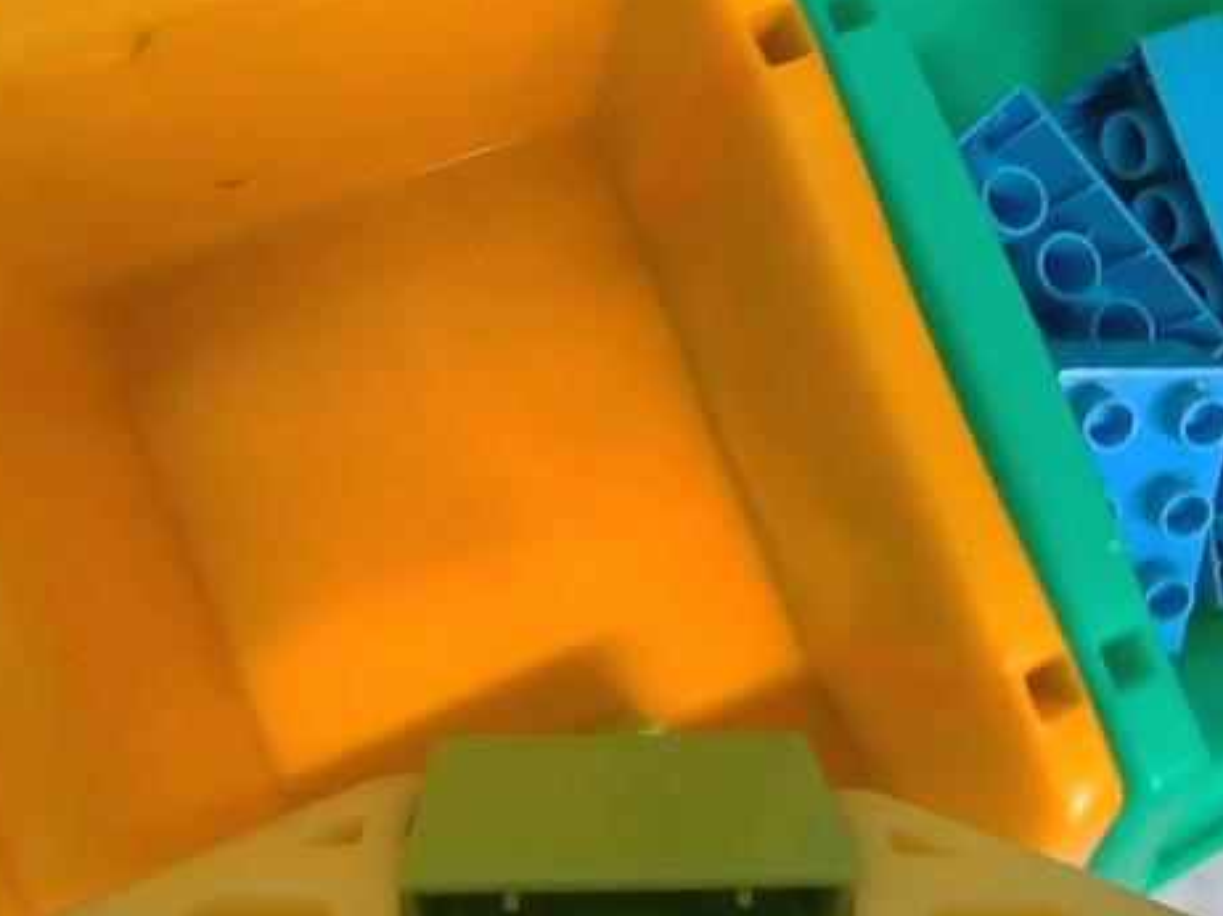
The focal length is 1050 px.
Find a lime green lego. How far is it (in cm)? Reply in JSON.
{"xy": [628, 904], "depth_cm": 7.7}
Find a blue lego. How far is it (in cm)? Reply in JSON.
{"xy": [1171, 123], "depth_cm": 18.8}
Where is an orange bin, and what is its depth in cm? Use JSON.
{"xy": [358, 334], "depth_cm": 19.3}
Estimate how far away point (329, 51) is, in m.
0.14
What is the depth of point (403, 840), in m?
0.08
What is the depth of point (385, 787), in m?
0.09
